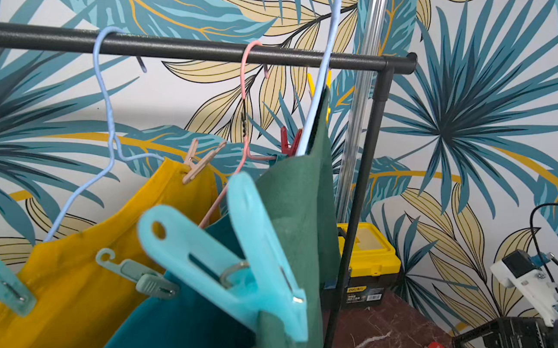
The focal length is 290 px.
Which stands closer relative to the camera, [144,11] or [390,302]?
[144,11]

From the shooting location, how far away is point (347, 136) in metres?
0.948

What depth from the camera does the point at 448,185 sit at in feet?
2.441

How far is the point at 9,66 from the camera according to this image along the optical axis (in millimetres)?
427

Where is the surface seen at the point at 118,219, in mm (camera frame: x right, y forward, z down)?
(-145, 253, 39)

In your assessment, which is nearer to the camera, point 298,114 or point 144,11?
point 144,11

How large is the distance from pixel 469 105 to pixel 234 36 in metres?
0.542

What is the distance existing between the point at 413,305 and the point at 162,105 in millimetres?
872

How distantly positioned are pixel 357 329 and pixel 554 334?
1.530ft

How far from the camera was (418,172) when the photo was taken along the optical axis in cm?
80.2

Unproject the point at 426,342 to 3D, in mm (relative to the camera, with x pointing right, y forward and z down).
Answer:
(377, 729, 405)

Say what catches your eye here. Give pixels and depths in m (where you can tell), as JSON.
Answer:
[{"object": "pink hanger", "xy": [243, 70]}, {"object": "red clothespin", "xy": [288, 143]}, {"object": "grey-green clothespin", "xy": [141, 277], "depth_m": 0.222}, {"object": "teal clothespin", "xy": [235, 268]}, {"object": "golden yellow t-shirt", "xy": [33, 340], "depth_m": 0.177}, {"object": "tan clothespin", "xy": [203, 164], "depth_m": 0.398}]

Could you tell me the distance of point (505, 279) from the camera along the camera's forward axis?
1.329 feet

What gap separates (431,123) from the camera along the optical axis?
0.755 m

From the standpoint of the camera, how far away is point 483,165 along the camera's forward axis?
675 millimetres

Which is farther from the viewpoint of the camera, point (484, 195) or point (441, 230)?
point (441, 230)

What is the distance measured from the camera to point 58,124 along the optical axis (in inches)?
19.09

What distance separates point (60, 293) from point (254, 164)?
58.5 centimetres
